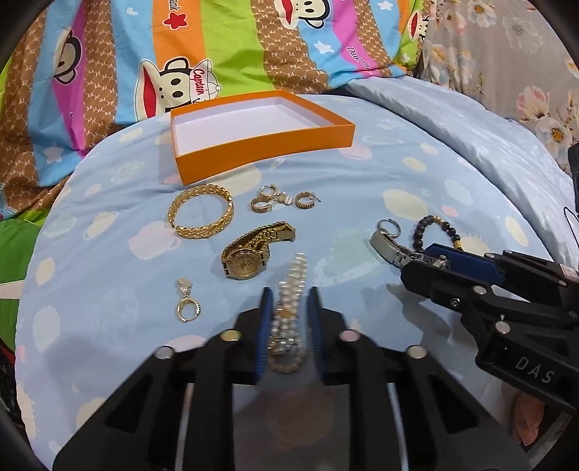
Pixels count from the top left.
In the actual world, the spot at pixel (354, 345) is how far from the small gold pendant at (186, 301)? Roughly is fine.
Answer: 10 centimeters.
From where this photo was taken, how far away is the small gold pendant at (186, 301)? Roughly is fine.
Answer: 12 centimeters.
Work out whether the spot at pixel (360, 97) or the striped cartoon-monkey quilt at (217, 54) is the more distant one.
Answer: The spot at pixel (360, 97).
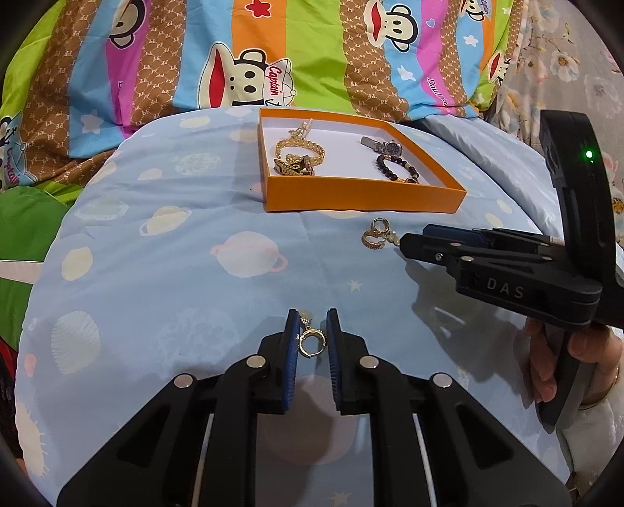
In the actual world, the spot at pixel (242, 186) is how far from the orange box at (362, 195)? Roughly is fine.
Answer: 11 centimeters.
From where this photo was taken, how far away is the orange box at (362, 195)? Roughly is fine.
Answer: 19 centimeters.
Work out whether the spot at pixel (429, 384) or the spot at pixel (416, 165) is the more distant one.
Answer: The spot at pixel (416, 165).
